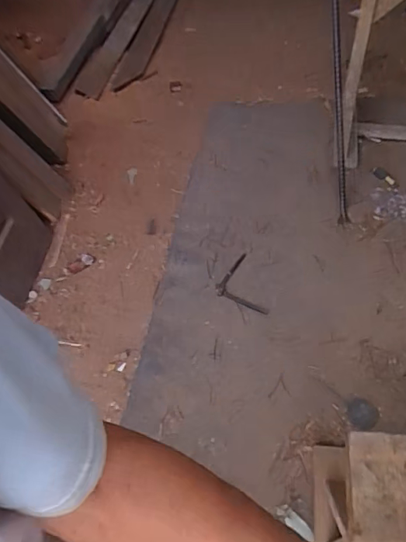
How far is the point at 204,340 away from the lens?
4.815 feet

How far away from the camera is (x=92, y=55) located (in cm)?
217.7

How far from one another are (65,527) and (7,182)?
147.3cm

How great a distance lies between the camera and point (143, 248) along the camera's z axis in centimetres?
172.3

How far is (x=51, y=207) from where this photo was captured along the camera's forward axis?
1.74 meters

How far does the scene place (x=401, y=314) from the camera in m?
1.42

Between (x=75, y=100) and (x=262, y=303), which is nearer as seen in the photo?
(x=262, y=303)

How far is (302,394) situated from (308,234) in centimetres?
63.3

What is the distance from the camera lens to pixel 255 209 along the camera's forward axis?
181.2 centimetres

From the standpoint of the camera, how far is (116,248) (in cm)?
172.3

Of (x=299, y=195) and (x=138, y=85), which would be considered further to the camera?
(x=138, y=85)

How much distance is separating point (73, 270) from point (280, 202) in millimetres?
835

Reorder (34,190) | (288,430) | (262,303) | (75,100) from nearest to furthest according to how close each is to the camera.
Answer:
(288,430), (262,303), (34,190), (75,100)

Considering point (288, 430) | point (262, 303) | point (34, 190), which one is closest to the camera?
point (288, 430)

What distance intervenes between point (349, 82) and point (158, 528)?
1583 mm

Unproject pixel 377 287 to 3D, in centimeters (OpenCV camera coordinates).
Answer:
(59.5, 5.6, 150.1)

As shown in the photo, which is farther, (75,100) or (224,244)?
(75,100)

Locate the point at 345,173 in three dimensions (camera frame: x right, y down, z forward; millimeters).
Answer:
(561, -383, 1760)

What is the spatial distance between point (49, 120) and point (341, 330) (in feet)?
4.55

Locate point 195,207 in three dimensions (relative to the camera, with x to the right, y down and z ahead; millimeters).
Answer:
(-27, -252, 1824)

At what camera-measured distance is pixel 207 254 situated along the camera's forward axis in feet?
5.63

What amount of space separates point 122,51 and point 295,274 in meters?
1.53

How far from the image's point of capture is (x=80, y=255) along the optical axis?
5.586 feet
